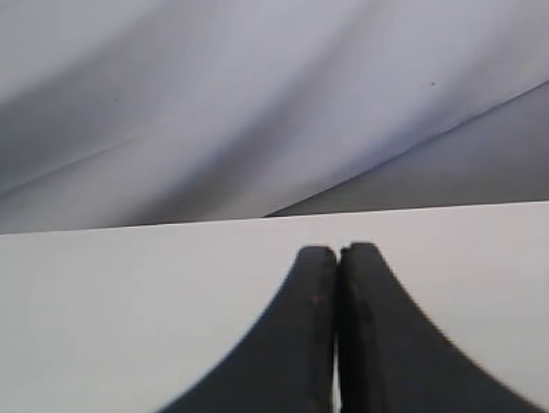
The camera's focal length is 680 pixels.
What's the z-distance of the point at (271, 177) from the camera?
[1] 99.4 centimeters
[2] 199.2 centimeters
[1] 99.4 centimeters
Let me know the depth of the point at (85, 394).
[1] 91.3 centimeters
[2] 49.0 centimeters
[2] 49.0 centimeters
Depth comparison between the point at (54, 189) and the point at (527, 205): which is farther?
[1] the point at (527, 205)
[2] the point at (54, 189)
[2] the point at (54, 189)
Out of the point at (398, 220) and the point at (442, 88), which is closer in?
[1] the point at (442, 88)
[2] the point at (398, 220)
[2] the point at (398, 220)
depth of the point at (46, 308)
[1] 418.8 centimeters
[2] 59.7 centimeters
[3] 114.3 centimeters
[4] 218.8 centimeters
[2] 59.7 centimeters
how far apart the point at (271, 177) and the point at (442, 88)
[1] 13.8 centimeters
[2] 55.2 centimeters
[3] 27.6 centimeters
[3] 27.6 centimeters
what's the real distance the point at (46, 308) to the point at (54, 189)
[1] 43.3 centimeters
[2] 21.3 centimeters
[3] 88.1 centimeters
[1] 43.3 centimeters
